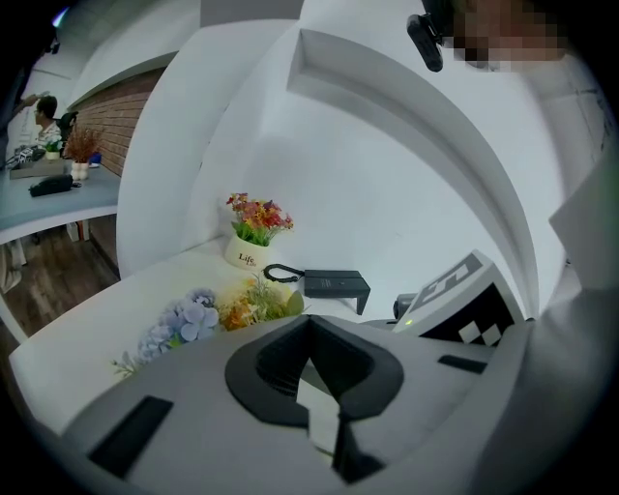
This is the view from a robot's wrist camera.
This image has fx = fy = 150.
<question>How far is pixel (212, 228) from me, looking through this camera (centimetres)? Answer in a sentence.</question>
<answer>Relative to the camera, pixel (212, 228) sits at a depth of 40.5cm.</answer>
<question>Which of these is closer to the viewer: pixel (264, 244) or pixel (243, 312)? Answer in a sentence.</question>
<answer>Between pixel (243, 312) and pixel (264, 244), the nearer to the camera turns out to be pixel (243, 312).</answer>
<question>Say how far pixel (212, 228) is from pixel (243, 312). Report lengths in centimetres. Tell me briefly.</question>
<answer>Straight-line distance, pixel (212, 228) to pixel (243, 312): 35.0cm.</answer>
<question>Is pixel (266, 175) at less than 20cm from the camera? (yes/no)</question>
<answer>No</answer>
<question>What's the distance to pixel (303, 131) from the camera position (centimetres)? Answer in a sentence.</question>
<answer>Along the camera's viewing axis, pixel (303, 131) is 39.9cm out.</answer>
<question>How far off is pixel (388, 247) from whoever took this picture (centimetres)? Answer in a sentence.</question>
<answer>Relative to the camera, pixel (388, 247) sits at a depth of 48.1cm.</answer>
